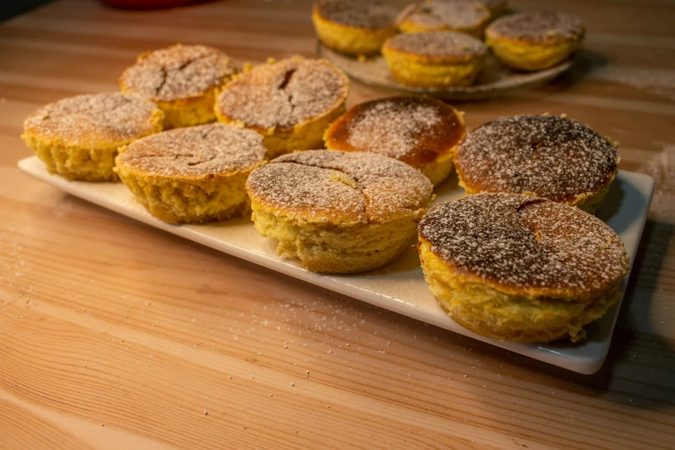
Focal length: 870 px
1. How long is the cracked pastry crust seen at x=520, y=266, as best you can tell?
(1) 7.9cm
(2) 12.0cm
1
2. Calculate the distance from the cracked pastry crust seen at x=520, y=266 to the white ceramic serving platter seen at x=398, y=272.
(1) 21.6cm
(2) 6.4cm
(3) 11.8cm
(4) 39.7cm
2
